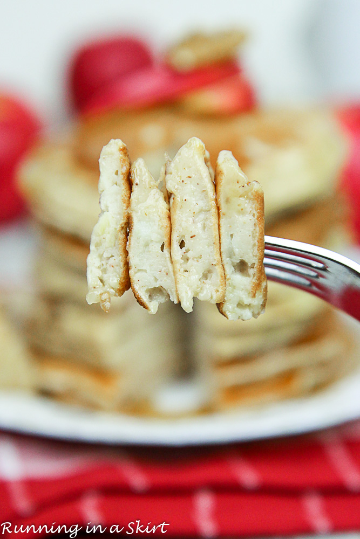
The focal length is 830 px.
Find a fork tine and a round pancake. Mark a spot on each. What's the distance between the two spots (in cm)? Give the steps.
Fork tine: at (291, 267), depth ≈ 19.7 cm
Round pancake: at (145, 134), depth ≈ 30.2 cm
Gap across the image ≈ 6.2 cm
Depth gap = 30.2 - 19.7 = 10.5 cm
Distance = √(gap across the image² + depth gap²) = √(6.2² + 10.5²) = 12.2 cm
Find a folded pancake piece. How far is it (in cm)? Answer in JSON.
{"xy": [194, 227], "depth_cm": 18.7}
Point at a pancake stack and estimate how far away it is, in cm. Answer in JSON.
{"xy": [65, 312], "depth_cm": 30.4}
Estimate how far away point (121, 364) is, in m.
0.304
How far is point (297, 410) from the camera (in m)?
0.270
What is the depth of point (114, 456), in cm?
27.0
